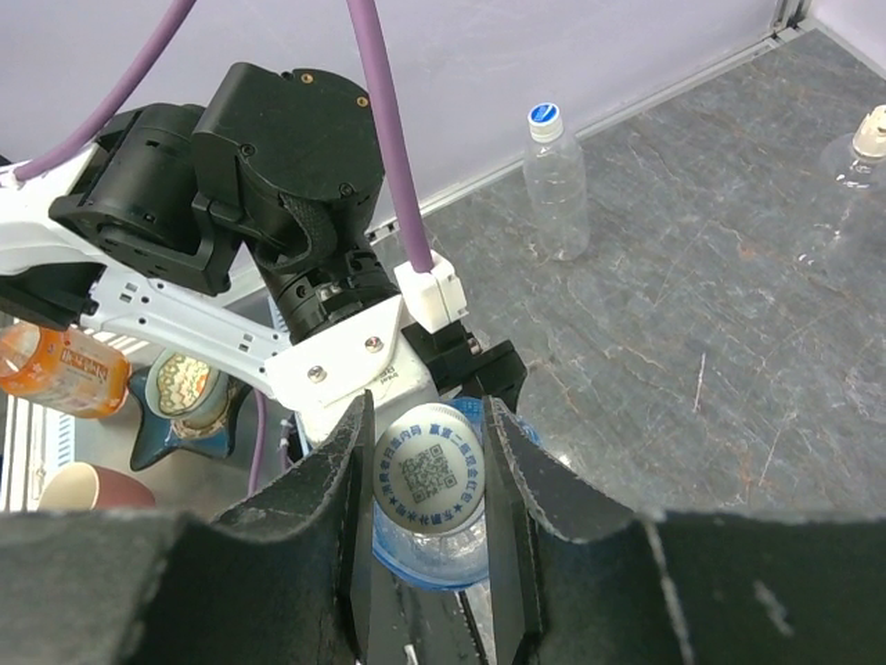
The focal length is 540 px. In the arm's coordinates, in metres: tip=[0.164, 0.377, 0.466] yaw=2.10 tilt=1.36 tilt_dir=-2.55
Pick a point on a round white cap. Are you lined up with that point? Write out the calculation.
Round white cap: pixel (429, 470)
Spot straight below the gripper: (561, 559)
Offset right in the image ≈ 0.003 m
Offset up in the image ≈ -0.020 m (as if seen from straight overhead; perspective puts the point's pixel above the landing spot)
Image right, in the arm's axes = (cos(yaw), sin(yaw)) = (cos(2.10), sin(2.10)) = (-0.505, 0.863)
Image up, in the arm's axes = (-sin(yaw), cos(yaw)) = (-0.863, -0.505)
Move = offset right × image right + offset up × image up = 0.003 × (-0.505, 0.863) + (-0.020) × (-0.863, -0.505) = (0.016, 0.013) m
Goal = tip + move = (0.164, 0.377) + (0.016, 0.013) = (0.180, 0.390) m
Distance to move = √(0.016² + 0.013²) = 0.021 m
Lined up (within 0.02 m)? 0.021 ≥ 0.02, so no
